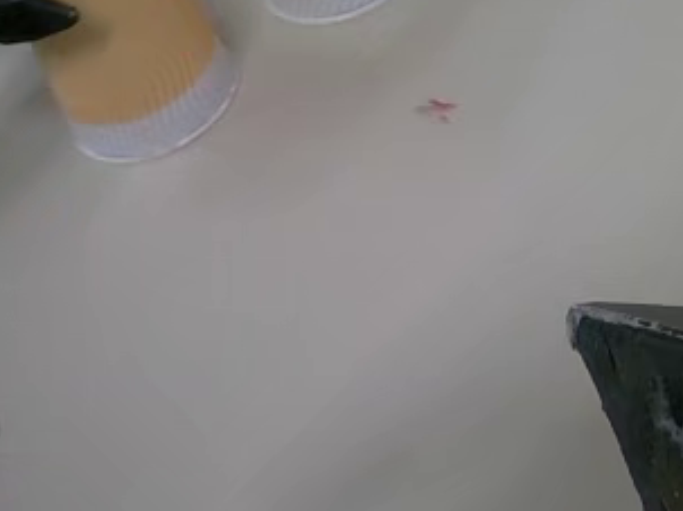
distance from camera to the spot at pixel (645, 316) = 0.094 metres
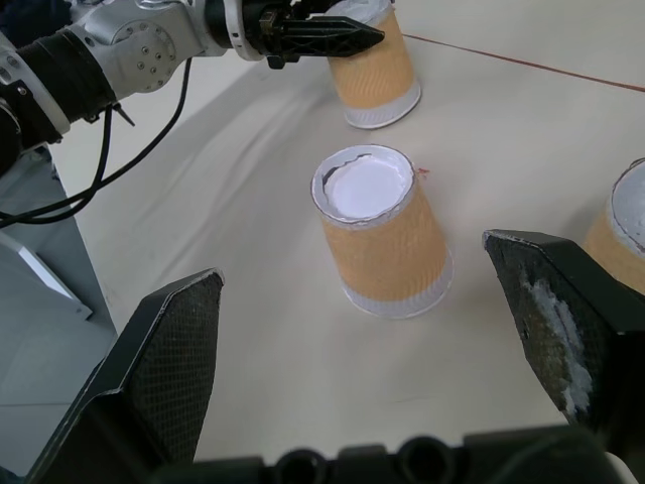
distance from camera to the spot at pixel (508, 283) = 0.091 metres
